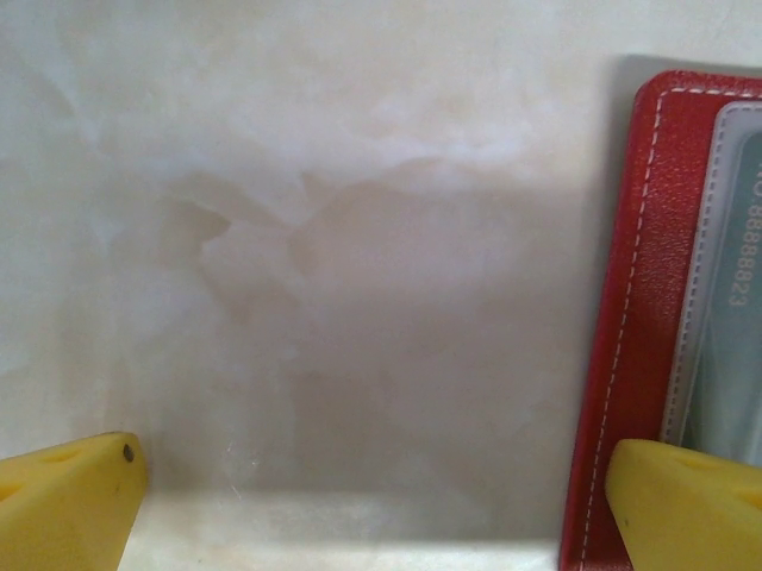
Which side of the fingers is the small red folding card holder at (679, 104) on, and how far over?
Answer: right 2.1 inches
How far vertically does the small red folding card holder at (679, 104) sit from the gripper's forward line, in the gripper's own frame?
Answer: up 2.6 inches
How far forward, along the gripper's axis, is the small red folding card holder at (679, 104) from the tips of the jaws?
Answer: approximately 0.7 inches
